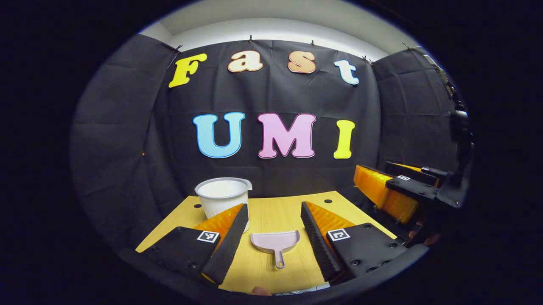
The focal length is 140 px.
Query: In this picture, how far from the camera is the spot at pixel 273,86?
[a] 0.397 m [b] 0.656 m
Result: [a] 0.397 m
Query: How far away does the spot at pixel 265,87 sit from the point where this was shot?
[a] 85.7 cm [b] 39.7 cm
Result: [b] 39.7 cm
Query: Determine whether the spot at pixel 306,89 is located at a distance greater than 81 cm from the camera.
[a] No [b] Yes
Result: [a] No
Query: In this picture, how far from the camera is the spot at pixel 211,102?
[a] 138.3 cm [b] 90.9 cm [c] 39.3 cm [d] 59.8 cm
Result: [c] 39.3 cm
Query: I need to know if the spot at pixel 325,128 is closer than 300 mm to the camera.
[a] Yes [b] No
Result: [b] No
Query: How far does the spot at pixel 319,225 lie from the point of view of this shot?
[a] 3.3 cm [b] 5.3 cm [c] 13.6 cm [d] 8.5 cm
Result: [d] 8.5 cm
